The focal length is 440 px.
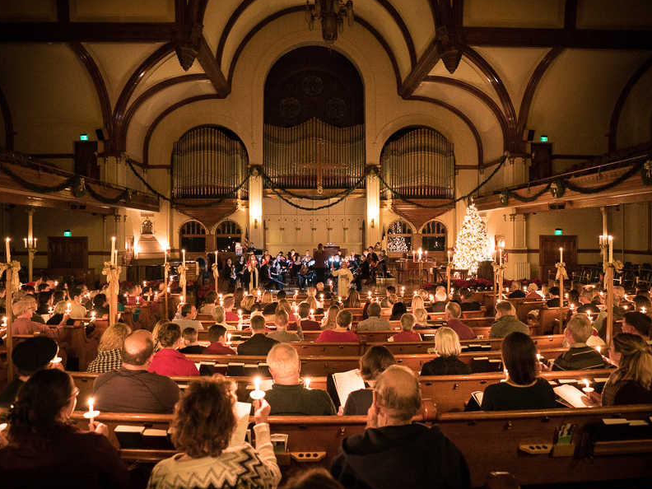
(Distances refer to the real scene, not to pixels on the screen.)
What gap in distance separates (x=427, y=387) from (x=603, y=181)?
33.1ft

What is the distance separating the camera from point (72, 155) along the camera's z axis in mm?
16059

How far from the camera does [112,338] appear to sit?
4140 millimetres

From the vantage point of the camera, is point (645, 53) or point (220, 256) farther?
point (220, 256)

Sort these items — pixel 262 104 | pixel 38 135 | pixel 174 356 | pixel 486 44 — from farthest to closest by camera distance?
pixel 262 104
pixel 38 135
pixel 486 44
pixel 174 356

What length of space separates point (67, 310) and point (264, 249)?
12.4 m

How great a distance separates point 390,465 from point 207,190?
18.0 metres

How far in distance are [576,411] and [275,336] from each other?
339 centimetres

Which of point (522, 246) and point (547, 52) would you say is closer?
point (547, 52)

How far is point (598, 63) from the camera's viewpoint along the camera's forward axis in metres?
14.8

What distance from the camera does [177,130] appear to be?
18.9 metres

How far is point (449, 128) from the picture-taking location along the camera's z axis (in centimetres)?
1929

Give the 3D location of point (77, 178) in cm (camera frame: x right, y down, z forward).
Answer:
(-686, -183, 1219)

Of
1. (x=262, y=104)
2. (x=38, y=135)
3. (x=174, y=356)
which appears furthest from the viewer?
(x=262, y=104)

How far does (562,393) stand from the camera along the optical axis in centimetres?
344

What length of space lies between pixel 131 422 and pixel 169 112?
18051mm

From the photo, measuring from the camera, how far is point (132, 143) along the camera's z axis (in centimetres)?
1724

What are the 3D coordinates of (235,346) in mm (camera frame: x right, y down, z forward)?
(-1147, 1278, 5620)

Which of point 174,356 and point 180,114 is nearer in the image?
point 174,356

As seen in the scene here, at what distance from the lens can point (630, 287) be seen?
1373 cm

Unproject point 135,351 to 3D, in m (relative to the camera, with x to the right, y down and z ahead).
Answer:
(-1.27, 0.71, 2.96)

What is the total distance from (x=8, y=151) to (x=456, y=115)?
1649 centimetres

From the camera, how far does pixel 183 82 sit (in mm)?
16667
